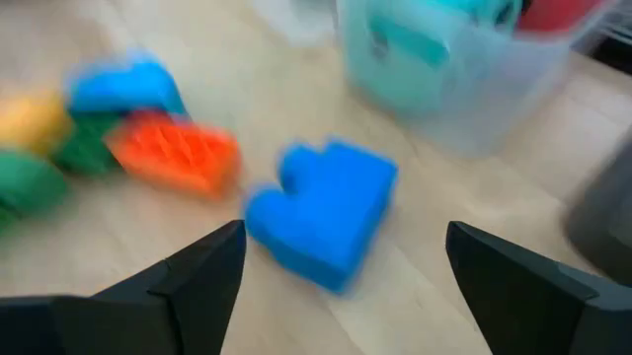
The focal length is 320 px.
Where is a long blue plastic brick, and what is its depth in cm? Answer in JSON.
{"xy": [314, 220], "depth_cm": 14.1}
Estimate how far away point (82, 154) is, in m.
0.180
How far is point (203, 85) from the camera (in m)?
0.252
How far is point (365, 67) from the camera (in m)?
0.211
